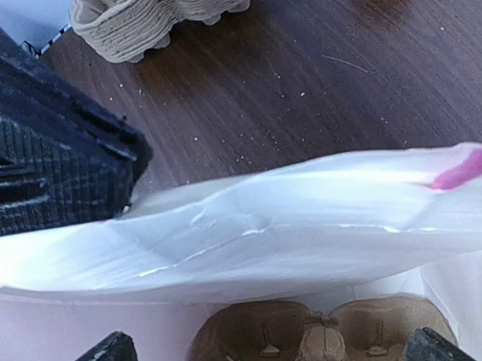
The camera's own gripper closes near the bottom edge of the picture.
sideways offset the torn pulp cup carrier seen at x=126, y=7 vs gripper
left: 14.3 centimetres

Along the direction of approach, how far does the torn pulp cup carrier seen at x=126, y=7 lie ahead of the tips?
about 25.9 centimetres

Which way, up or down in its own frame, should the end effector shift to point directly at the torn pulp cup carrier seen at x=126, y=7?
up

